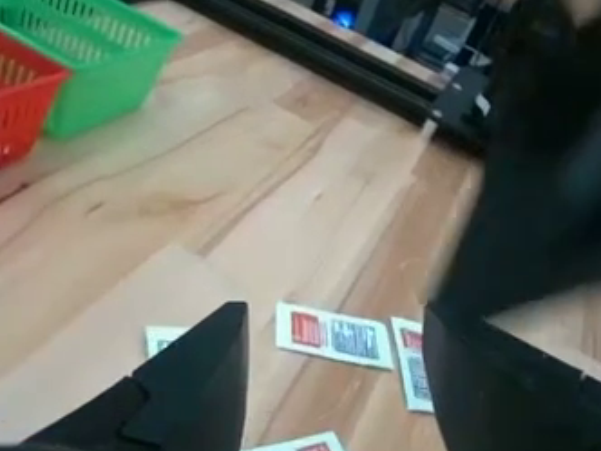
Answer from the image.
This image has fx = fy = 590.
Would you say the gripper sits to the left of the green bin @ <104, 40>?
No.
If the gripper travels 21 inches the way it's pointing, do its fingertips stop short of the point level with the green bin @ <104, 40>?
No.
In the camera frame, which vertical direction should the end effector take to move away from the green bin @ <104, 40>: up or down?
down
